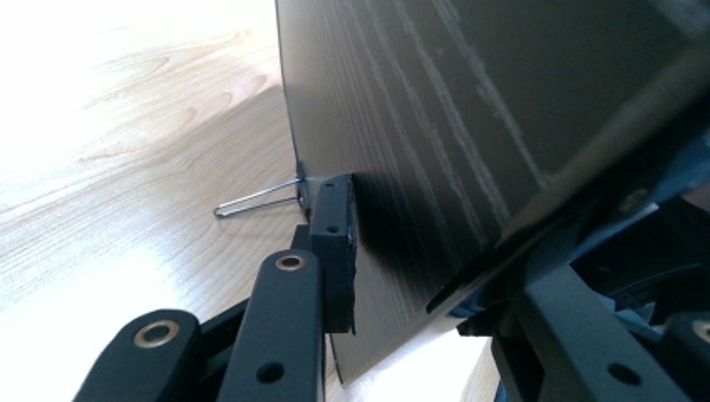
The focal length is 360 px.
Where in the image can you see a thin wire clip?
(255, 200)

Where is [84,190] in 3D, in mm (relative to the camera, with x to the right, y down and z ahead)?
(-185, -7, 248)

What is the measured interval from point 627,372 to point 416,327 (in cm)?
4.1

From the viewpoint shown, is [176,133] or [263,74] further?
[263,74]

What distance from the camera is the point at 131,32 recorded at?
1.110 ft

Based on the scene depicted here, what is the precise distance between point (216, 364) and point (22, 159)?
0.27 metres

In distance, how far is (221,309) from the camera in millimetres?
243

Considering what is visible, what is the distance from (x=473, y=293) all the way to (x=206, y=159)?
0.28 meters

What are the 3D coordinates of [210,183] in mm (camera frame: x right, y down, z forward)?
(-114, -13, 289)

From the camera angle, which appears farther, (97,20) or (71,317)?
(97,20)

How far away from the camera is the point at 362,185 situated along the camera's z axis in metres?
0.12

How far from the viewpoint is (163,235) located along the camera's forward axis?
0.25 m

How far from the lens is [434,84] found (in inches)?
2.56

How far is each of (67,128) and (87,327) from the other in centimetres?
15.0

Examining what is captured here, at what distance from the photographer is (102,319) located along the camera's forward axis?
21.4cm

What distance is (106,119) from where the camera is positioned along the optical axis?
281mm

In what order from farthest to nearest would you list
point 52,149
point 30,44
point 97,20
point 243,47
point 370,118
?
point 243,47 → point 97,20 → point 30,44 → point 52,149 → point 370,118

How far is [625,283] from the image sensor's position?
1.489ft
